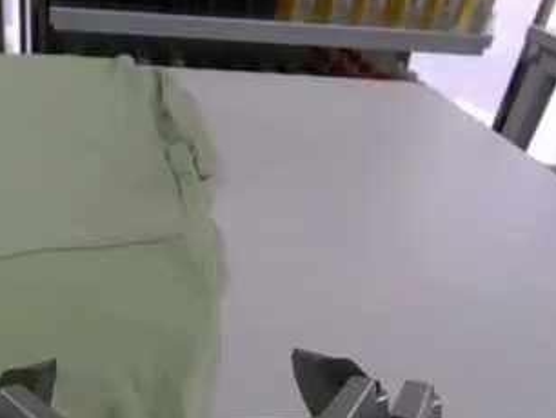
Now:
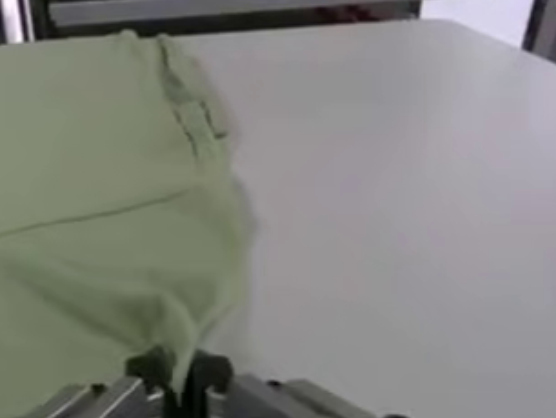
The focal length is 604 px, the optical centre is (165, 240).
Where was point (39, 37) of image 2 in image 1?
[36, 39]
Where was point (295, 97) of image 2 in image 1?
[278, 146]
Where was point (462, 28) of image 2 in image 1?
[443, 95]
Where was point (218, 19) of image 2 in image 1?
[215, 42]
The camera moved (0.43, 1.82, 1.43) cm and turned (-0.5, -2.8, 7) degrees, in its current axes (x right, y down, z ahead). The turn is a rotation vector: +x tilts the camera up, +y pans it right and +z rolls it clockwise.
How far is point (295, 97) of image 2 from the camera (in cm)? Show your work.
In image 1: (278, 146)
Lens distortion: small
With the camera's turn undone = (278, 146) rotated by (0.5, 2.8, -7) degrees = (296, 125)
Parallax in y = 125 - 97 = 28 px
Pixels from centre = 125 - 240 = -115 px
Depth = (focal length * move down - pixels from centre * move ahead) / parallax = (604 * 1.82 - (-115) * 1.43) / 28 = (1099.28 - (-164.45)) / 28 = 1263.73 / 28 = 45.1 cm
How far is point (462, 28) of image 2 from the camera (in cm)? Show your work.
In image 1: (443, 95)
Lens distortion: small
With the camera's turn undone = (443, 95) rotated by (0.5, 2.8, -7) degrees = (459, 50)
Parallax in y = 50 - 28 = 22 px
Pixels from centre = 50 - 240 = -190 px
Depth = (focal length * move down - pixels from centre * move ahead) / parallax = (604 * 1.82 - (-190) * 1.43) / 22 = (1099.28 - (-271.7)) / 22 = 1370.98 / 22 = 62.3 cm
